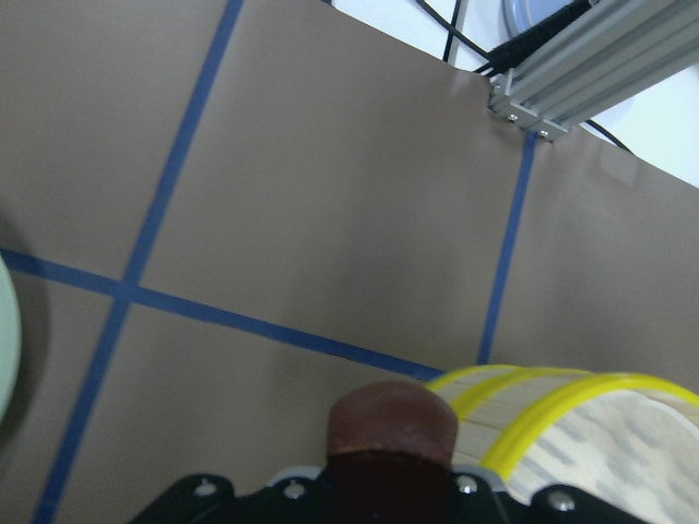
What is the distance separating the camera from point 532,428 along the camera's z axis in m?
0.233

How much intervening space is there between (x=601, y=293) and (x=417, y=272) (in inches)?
6.71

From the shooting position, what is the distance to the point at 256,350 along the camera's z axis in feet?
1.030

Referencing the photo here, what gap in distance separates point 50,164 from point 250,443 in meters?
0.200

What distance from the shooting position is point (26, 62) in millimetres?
292

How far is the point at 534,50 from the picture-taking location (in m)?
0.368

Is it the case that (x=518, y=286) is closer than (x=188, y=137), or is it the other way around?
(x=188, y=137)

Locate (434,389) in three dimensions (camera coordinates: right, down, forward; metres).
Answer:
(0.053, 0.084, 0.333)

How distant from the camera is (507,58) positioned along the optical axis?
0.379m

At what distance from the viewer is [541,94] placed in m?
0.372

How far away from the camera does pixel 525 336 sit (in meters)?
0.387

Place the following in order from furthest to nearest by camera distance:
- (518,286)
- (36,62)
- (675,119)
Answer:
(675,119), (518,286), (36,62)

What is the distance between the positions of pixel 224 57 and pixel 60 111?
10.6 cm

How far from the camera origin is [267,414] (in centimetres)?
31.1

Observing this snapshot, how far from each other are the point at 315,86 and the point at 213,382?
8.29 inches

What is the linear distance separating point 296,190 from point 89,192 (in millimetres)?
124

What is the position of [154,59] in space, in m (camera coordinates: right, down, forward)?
(-0.126, -0.128, 0.319)

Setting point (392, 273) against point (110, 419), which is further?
point (392, 273)

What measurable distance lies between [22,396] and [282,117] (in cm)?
22.5

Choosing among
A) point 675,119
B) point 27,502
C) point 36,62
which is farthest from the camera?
point 675,119

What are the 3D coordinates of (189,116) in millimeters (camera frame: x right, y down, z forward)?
(-105, -92, 321)

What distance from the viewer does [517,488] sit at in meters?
0.263

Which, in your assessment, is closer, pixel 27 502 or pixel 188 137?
pixel 27 502
